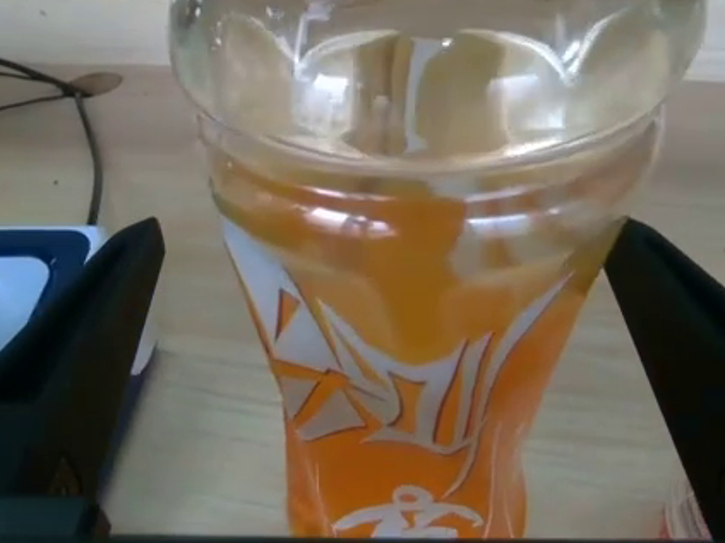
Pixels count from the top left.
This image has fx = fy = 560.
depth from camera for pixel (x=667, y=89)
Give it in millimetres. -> I'd estimate 389 mm.
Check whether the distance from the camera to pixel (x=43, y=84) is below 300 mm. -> No.
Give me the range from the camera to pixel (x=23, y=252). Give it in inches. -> Roughly 8 in from the viewpoint.
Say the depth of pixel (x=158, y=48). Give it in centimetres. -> It's roughly 46 cm from the lens.
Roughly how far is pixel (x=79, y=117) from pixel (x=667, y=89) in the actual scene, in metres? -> That's roughly 0.43 m.
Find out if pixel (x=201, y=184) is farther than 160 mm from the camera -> Yes.
